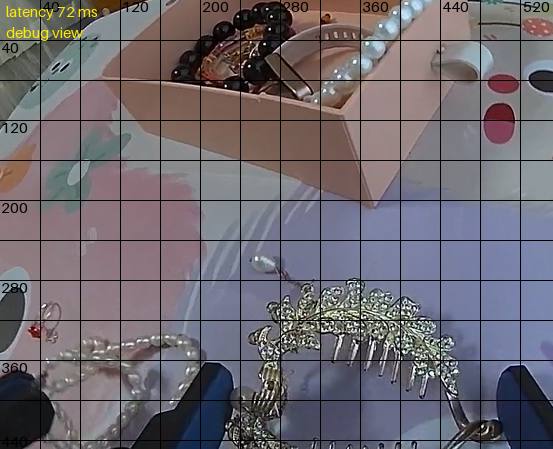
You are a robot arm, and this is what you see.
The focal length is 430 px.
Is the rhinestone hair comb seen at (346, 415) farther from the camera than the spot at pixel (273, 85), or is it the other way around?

the spot at pixel (273, 85)

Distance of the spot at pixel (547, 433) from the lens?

70 millimeters

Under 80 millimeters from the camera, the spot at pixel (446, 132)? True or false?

false

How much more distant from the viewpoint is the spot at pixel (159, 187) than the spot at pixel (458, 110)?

46 millimeters

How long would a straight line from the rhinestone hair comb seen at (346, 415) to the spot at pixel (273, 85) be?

164 millimeters

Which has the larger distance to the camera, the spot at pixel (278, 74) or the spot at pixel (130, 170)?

the spot at pixel (130, 170)

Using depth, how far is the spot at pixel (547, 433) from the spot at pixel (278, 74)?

175 millimeters

